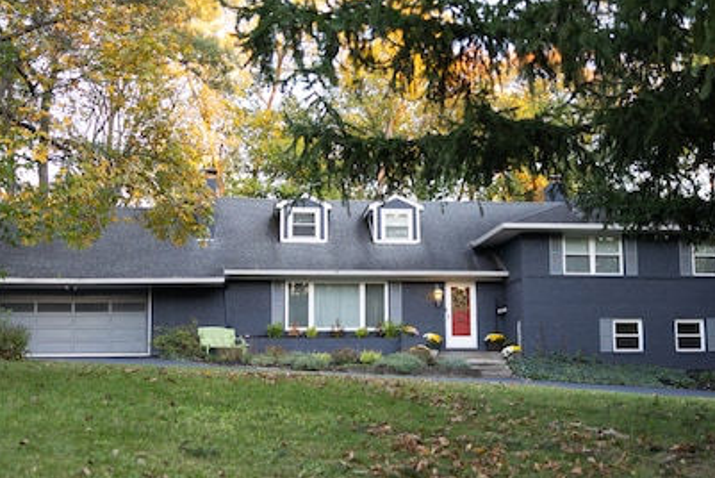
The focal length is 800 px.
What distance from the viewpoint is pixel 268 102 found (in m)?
32.4

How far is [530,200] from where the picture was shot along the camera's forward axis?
33028 millimetres

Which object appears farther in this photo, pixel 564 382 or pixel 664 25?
pixel 564 382

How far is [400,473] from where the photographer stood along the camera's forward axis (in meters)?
6.01

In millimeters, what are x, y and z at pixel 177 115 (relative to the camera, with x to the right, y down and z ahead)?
(-3650, -2507, 16347)

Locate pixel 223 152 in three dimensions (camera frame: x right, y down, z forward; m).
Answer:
(-5.30, -3.42, 31.96)

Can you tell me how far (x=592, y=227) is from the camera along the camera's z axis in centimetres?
2169

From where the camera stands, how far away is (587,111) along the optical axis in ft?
25.0

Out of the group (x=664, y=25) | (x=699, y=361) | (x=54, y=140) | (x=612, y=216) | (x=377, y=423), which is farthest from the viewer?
(x=699, y=361)

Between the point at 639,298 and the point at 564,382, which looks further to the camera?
the point at 639,298

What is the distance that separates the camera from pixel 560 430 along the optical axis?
7957mm

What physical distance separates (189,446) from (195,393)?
2647mm

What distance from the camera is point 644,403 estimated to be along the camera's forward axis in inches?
418

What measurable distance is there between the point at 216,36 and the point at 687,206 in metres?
20.1

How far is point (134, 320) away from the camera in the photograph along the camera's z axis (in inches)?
918

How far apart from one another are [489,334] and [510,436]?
16093mm

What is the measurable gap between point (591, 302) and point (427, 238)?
541 cm

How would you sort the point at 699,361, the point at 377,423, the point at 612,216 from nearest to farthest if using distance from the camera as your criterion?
1. the point at 377,423
2. the point at 612,216
3. the point at 699,361

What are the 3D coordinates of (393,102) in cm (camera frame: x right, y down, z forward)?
(126, -481, 2852)

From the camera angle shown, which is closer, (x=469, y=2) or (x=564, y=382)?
(x=469, y=2)

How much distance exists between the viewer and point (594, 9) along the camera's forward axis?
6032mm

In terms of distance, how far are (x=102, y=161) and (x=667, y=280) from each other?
15.5 meters

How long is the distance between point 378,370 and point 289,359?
8.24ft
